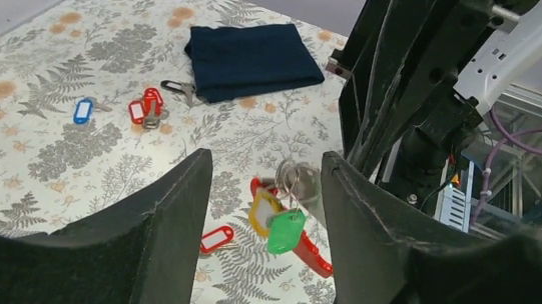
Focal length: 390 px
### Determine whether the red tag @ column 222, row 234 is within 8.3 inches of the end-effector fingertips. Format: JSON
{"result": false}

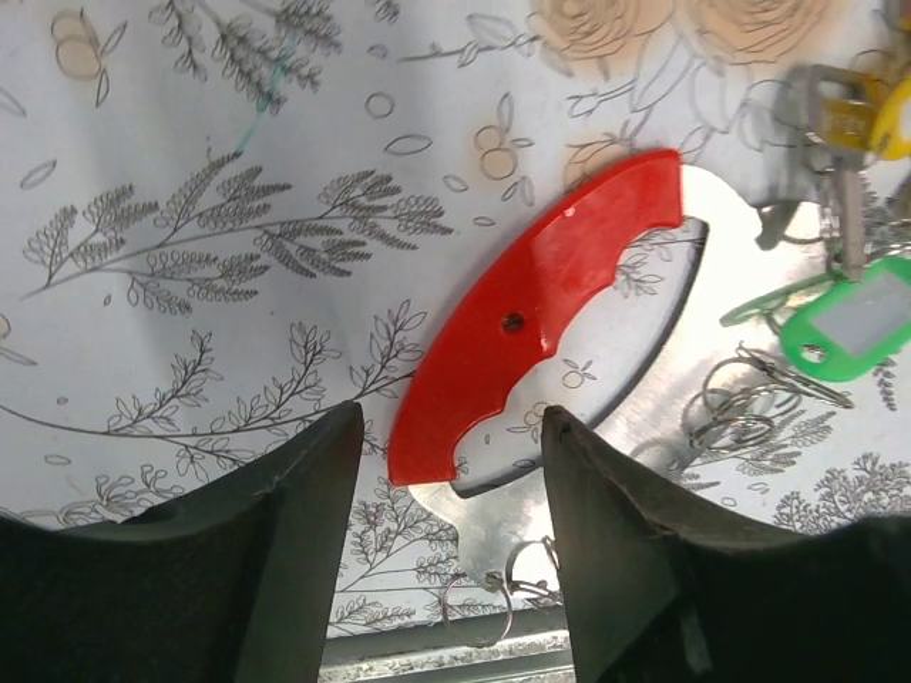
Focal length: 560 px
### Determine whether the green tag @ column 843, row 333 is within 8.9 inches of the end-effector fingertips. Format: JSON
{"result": true}

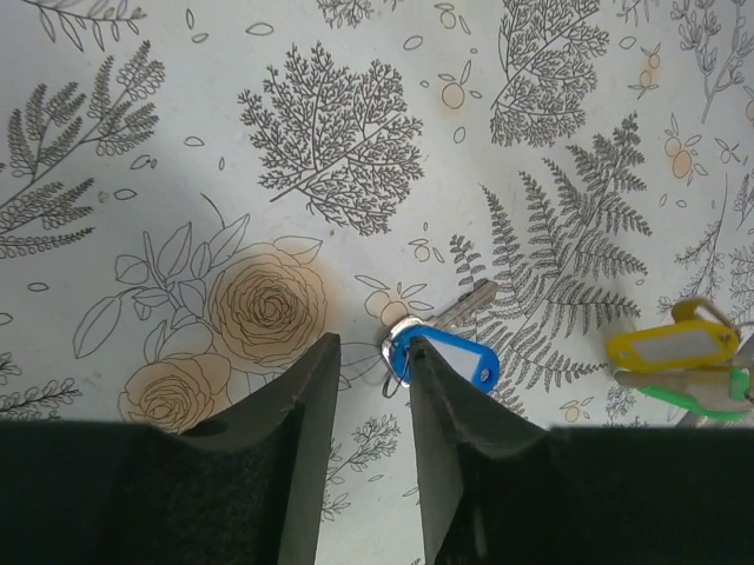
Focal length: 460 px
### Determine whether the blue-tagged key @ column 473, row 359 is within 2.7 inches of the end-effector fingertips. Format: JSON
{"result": true}

